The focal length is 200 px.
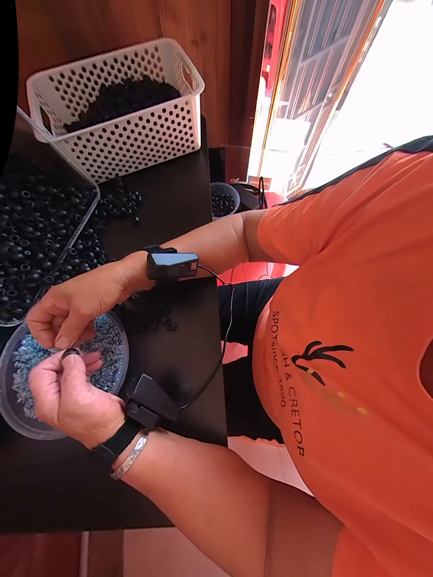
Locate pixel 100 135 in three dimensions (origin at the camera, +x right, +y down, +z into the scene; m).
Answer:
(-0.204, -0.270, 0.348)

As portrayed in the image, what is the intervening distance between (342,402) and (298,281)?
0.136 metres

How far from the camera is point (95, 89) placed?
42.8 centimetres

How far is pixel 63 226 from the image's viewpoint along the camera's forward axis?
36.7cm

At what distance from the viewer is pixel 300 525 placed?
0.217m

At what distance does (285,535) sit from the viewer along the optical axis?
20.8 cm

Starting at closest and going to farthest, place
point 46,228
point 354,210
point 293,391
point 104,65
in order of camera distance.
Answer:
point 354,210 → point 293,391 → point 46,228 → point 104,65

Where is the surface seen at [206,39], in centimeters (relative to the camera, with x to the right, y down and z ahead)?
(-2.4, -57.6, 45.6)

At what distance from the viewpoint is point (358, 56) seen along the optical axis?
0.728m

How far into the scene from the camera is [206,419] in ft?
0.961

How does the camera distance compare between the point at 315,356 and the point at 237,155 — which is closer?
the point at 315,356

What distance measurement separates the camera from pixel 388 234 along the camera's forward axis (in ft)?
0.521

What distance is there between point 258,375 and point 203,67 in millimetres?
734

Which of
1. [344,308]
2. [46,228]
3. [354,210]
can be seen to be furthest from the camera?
[46,228]

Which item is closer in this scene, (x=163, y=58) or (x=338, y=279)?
(x=338, y=279)

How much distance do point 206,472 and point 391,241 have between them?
0.296 meters

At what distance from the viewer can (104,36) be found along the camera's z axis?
404 mm

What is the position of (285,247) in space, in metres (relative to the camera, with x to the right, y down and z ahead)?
(0.091, -0.054, 0.260)

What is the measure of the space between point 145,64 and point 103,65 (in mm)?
84

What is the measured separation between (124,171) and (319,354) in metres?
0.503

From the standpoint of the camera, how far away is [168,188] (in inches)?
20.09

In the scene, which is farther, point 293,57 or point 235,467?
point 293,57

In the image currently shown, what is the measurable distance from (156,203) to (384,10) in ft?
3.177
